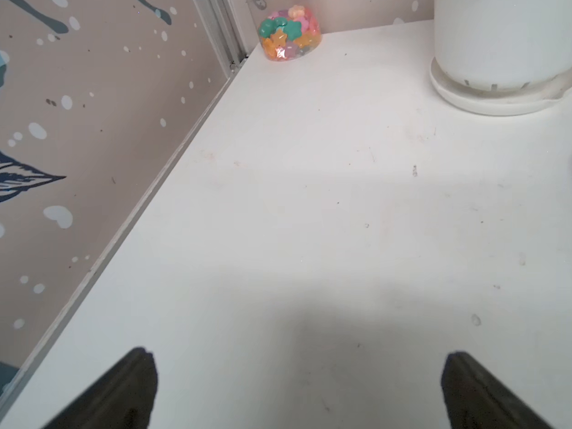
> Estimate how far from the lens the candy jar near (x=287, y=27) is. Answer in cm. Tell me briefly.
Looking through the camera, the candy jar near (x=287, y=27) is about 38.9 cm away.
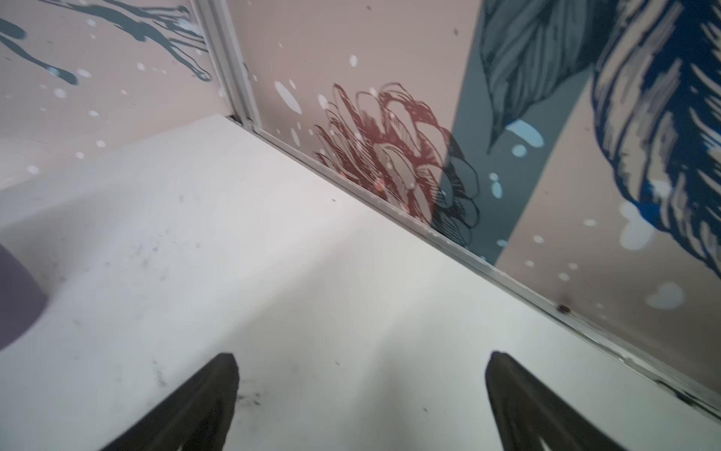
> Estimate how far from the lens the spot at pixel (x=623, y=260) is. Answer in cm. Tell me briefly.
Looking through the camera, the spot at pixel (x=623, y=260) is about 19.8 cm away.
